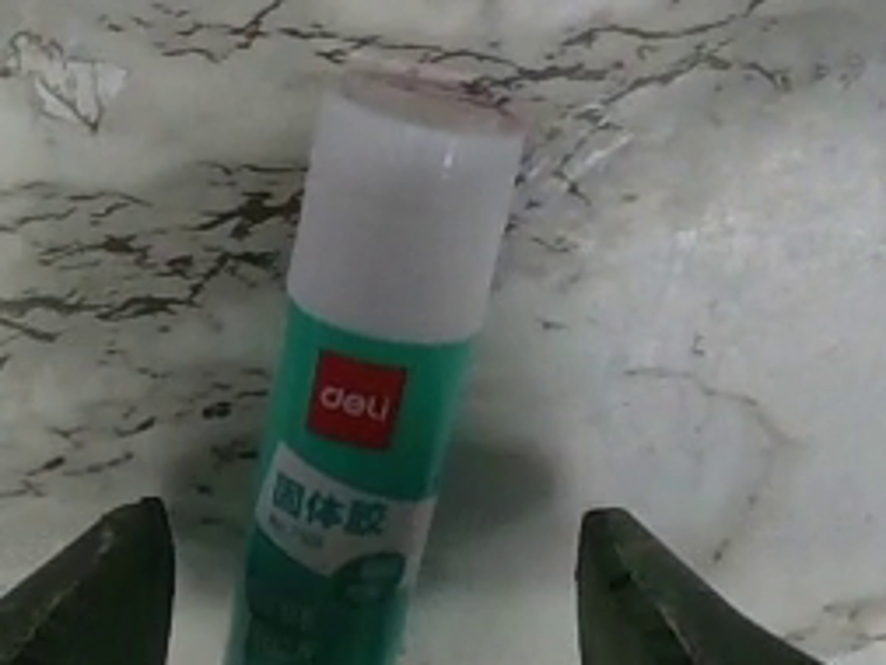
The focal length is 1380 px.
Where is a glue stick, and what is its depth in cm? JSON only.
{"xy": [407, 183], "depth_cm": 13.2}
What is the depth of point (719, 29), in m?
0.14
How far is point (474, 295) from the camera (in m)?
0.14
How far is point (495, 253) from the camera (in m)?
0.14
